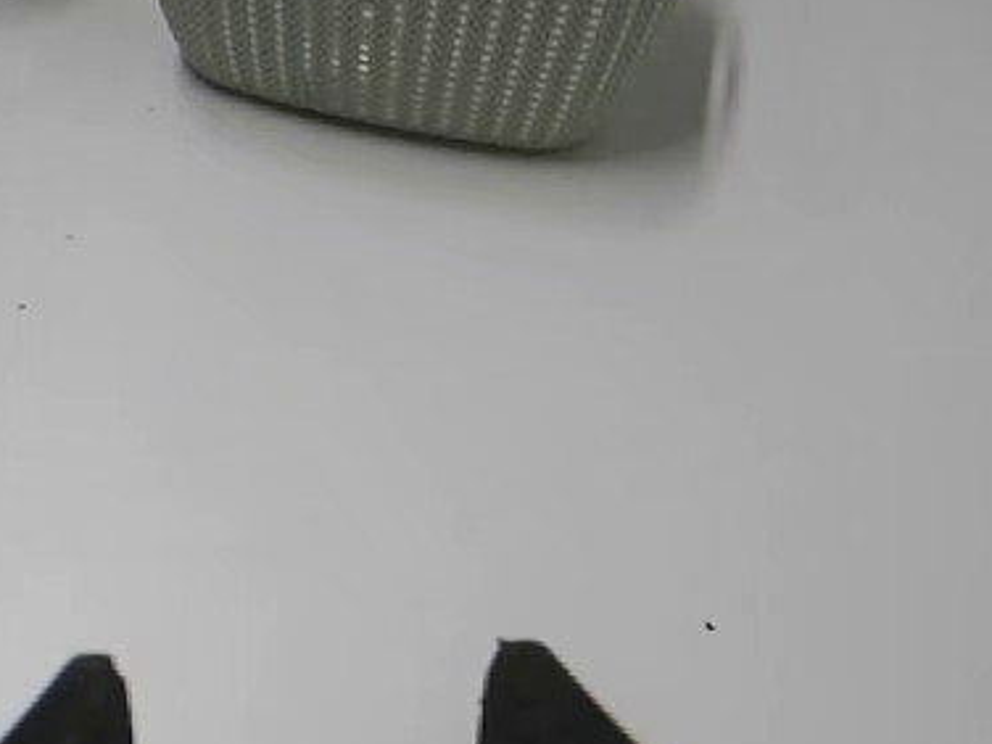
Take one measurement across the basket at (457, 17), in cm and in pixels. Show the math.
Physical size ≈ 17.6 cm
Opposite edges: (170, 23), (658, 23)
Apparent size = 658 - 170 = 488 px
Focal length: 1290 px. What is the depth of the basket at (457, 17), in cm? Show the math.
Distance = focal length × physical size / apparent size = 1290 × 17.6 / 488 = 46.5 cm
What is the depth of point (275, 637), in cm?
36.8
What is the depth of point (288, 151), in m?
0.487
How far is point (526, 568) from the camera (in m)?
0.385
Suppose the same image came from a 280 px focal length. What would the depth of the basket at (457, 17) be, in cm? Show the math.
Distance = focal length × physical size / apparent size = 280 × 17.6 / 488 = 10.1 cm
